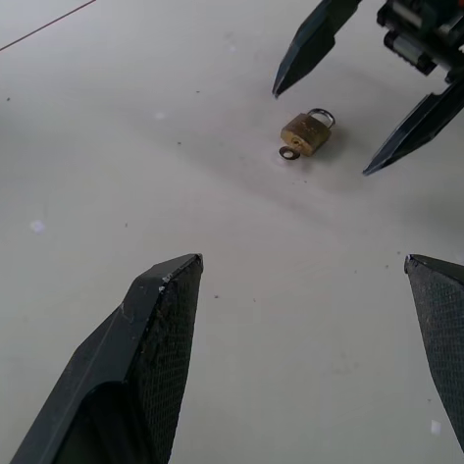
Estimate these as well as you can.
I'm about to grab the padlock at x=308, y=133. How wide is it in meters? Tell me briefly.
Just about 0.024 meters.
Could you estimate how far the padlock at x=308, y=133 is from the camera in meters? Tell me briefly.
Close to 0.237 meters.
